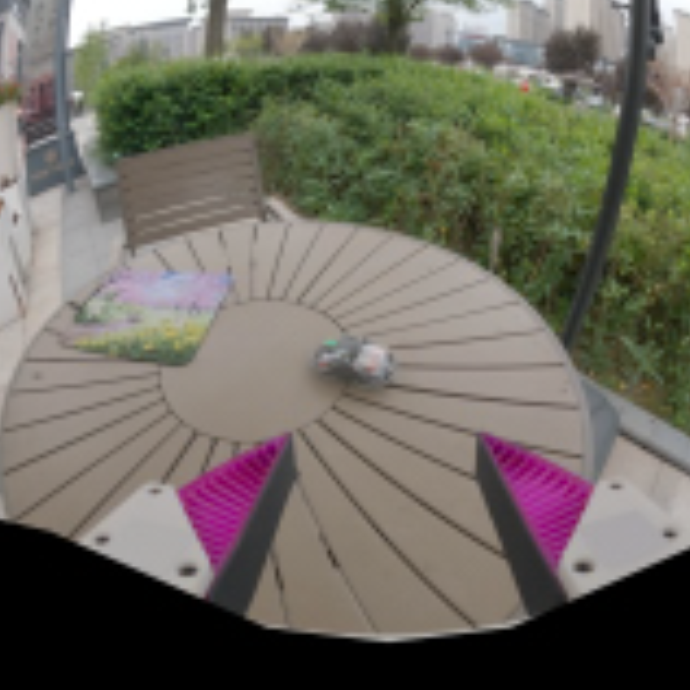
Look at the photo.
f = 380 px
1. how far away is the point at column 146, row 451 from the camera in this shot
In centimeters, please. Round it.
37 cm
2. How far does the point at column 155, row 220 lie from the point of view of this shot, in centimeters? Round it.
108 cm
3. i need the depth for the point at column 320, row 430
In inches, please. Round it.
16 in
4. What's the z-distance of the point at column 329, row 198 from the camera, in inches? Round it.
100 in
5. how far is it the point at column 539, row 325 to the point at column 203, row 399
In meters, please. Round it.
0.48 m
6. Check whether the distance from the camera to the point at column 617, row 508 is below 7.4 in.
yep
